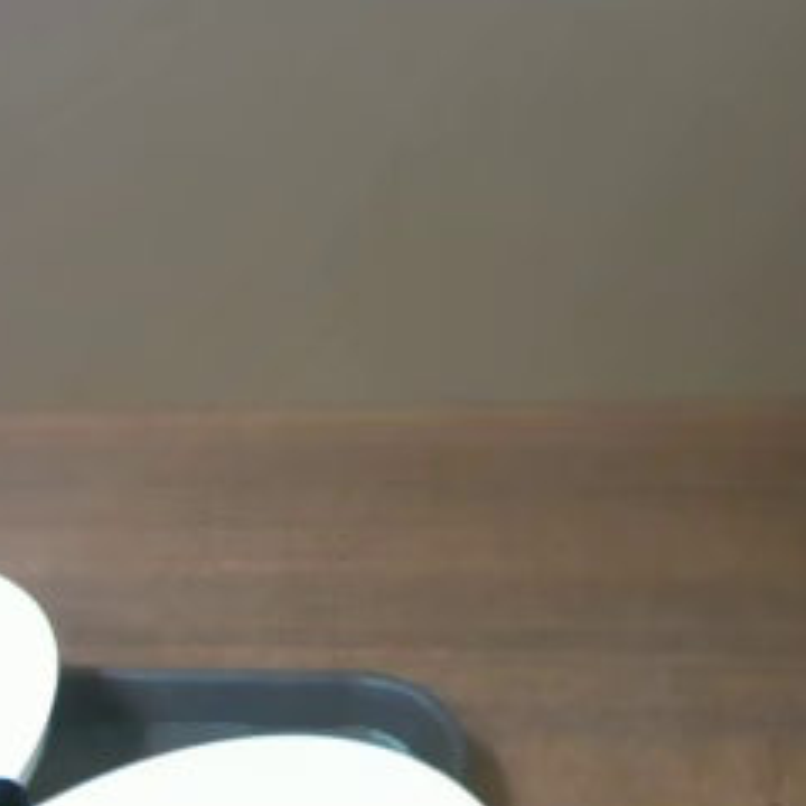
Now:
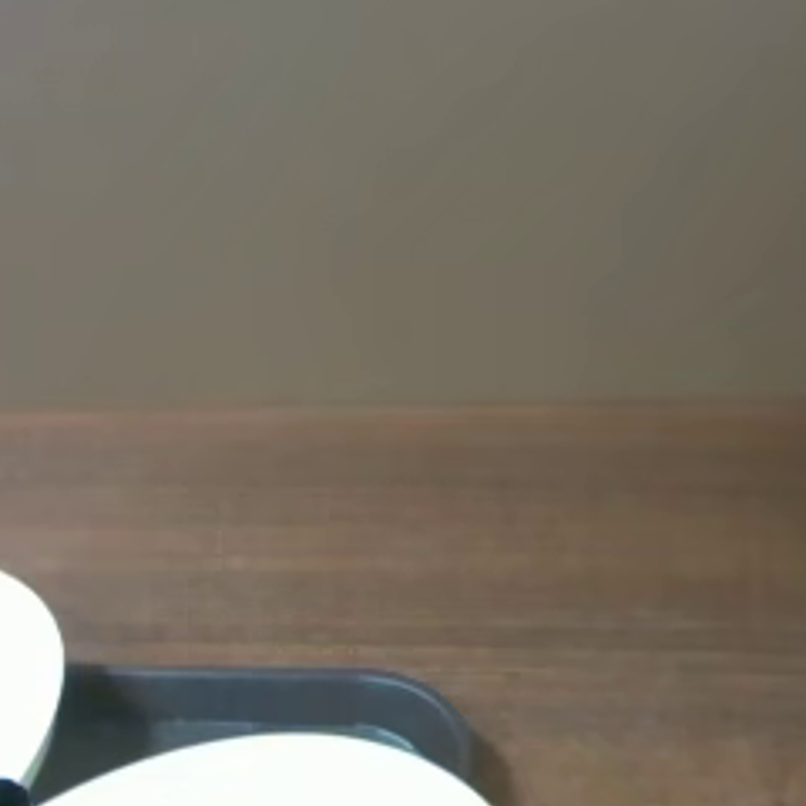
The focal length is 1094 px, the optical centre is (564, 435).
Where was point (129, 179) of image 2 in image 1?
[125, 182]
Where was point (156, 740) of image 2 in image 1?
[151, 742]
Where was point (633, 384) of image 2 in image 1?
[629, 387]
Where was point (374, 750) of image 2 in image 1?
[369, 752]
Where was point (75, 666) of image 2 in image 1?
[69, 669]
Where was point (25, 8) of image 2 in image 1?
[21, 11]
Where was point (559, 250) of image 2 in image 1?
[554, 253]
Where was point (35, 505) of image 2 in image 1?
[30, 508]
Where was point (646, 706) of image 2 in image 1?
[641, 708]
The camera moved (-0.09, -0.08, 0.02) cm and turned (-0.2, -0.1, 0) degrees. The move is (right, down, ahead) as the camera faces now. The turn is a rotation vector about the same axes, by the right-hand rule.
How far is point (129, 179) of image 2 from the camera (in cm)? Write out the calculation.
Match in image 1: (125, 182)
Lens distortion: small
With the camera's turn undone = (125, 182) rotated by (0.2, 0.1, 0) degrees = (127, 178)
Parallax in x = 127 - 129 = -2 px, too small to triangulate
Depth by eye: about 57.7 cm
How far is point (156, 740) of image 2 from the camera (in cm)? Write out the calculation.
Match in image 1: (151, 742)
Lens distortion: small
With the camera's turn undone = (151, 742) rotated by (0.2, 0.1, 0) degrees = (154, 738)
Parallax in x = 154 - 156 = -2 px, too small to triangulate
Depth by eye: about 37.6 cm
